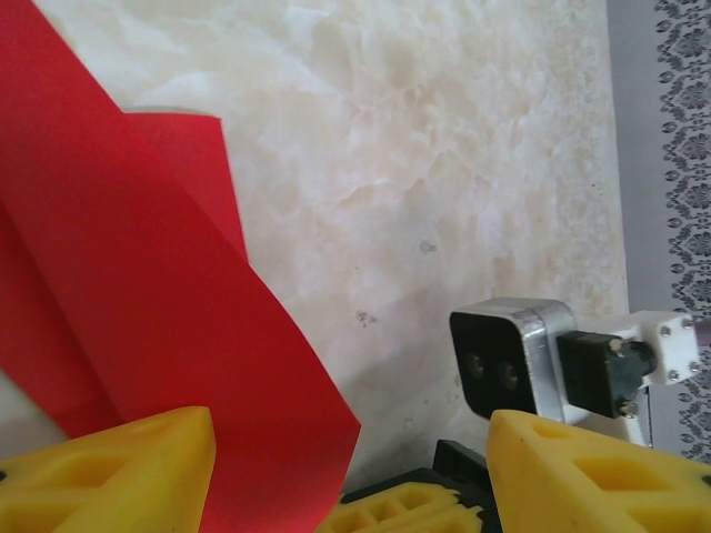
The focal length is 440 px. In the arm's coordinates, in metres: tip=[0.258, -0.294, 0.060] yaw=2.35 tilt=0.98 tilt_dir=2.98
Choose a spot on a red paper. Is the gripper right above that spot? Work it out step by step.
Red paper: pixel (176, 324)
Spot straight below the gripper: (311, 419)
Error right in the picture ≈ -0.026 m
Error up in the picture ≈ 0.022 m
Picture right, in the arm's axes = (cos(yaw), sin(yaw)) = (cos(2.35), sin(2.35)) = (-0.703, 0.711)
Picture up, in the arm's axes = (-sin(yaw), cos(yaw)) = (-0.711, -0.703)
Move = error right · picture right + error up · picture up = -0.026 · (-0.703, 0.711) + 0.022 · (-0.711, -0.703) = (0.003, -0.034) m
Goal = tip + move = (0.258, -0.294) + (0.003, -0.034) = (0.261, -0.328) m
Distance to move = √(0.003² + (-0.034)²) = 0.034 m
Lined up (within 0.02 m)? 0.034 ≥ 0.02, so no
